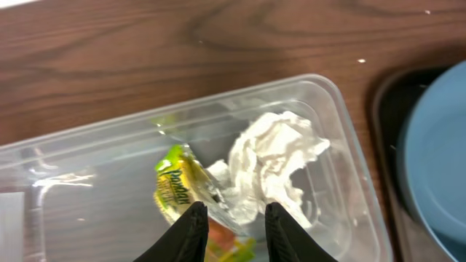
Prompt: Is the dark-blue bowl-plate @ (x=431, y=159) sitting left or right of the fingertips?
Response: right

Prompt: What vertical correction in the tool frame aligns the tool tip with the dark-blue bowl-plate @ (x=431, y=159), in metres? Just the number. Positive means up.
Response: -0.055

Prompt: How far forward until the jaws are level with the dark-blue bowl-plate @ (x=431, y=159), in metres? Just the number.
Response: 0.126

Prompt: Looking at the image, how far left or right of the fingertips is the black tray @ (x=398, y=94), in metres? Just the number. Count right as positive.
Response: +0.175

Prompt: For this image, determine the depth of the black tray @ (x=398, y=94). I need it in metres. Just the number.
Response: 0.249

